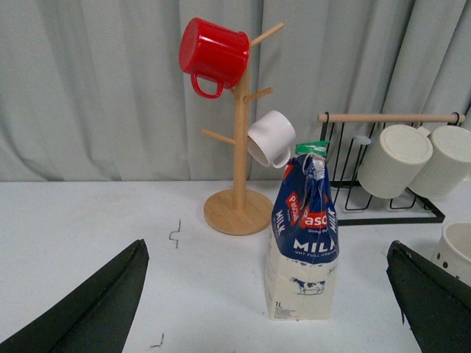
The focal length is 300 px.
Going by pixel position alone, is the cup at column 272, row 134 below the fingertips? No.
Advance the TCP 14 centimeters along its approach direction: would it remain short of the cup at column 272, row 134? Yes.
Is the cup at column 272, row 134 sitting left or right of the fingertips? Right.
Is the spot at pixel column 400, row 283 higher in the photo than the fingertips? No.
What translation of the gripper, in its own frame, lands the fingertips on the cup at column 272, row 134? 4.8 centimeters right, 9.3 centimeters down, 34.7 centimeters forward.
